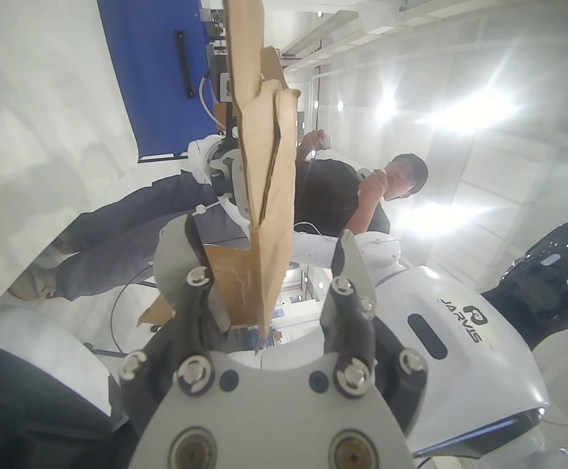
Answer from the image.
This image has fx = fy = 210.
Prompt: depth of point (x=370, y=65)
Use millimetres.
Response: 5020mm

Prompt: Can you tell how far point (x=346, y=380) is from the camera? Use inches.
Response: 2.3in

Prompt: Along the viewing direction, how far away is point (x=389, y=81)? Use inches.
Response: 183.4in

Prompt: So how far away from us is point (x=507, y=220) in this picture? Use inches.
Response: 123.5in

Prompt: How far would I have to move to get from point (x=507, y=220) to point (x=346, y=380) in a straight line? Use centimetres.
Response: 480.0cm

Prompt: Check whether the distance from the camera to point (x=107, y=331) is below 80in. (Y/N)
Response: Y

